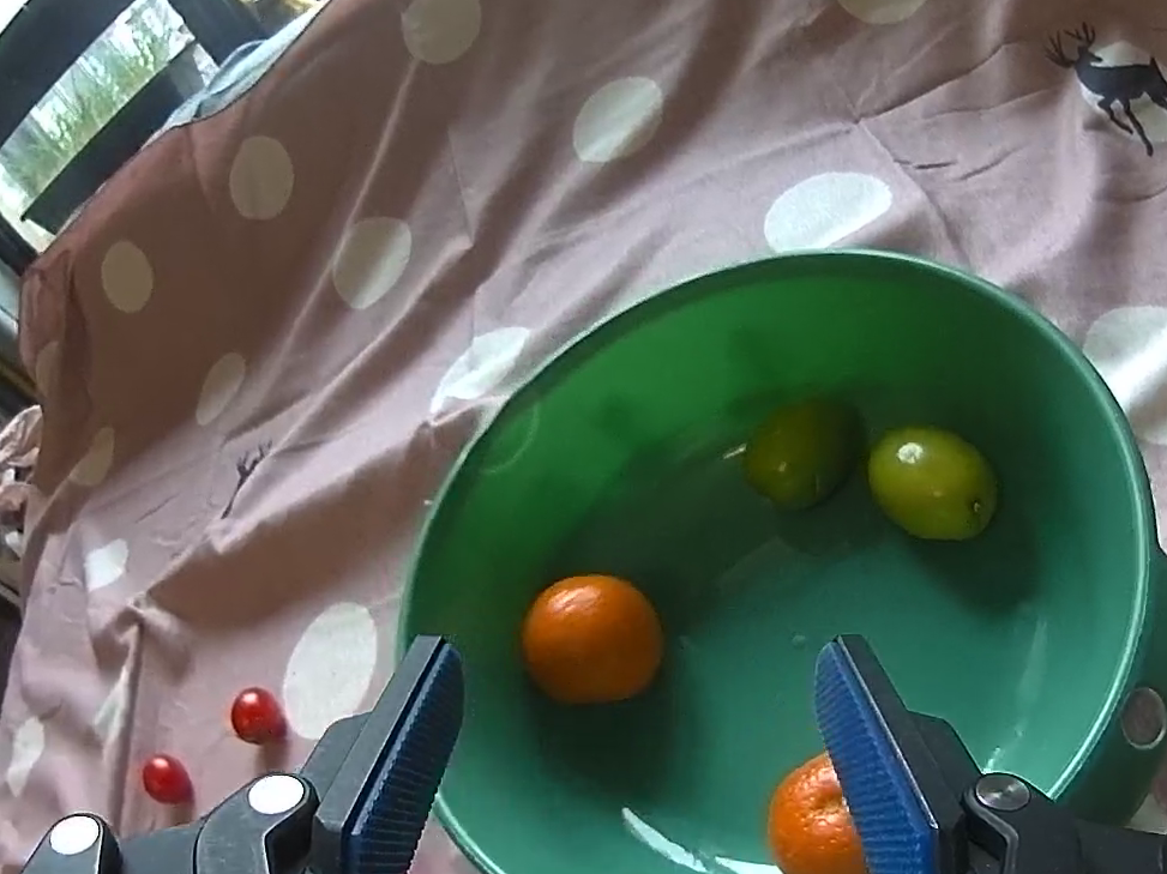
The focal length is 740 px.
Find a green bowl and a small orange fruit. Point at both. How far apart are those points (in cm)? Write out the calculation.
Green bowl: at (1046, 634), depth ~ 19.1 cm
Small orange fruit: at (593, 634), depth ~ 22.6 cm
Difference across the image ~ 13.4 cm
Depth difference = 22.6 - 19.1 = 3.5 cm
Total distance = sqrt(difference across the image**2 + depth difference**2) = sqrt(13.4**2 + 3.5**2) = 13.8 cm
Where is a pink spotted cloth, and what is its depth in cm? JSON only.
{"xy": [786, 18], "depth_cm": 41.0}
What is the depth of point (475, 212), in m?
0.463
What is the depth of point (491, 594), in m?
0.244
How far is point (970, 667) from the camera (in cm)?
20.4
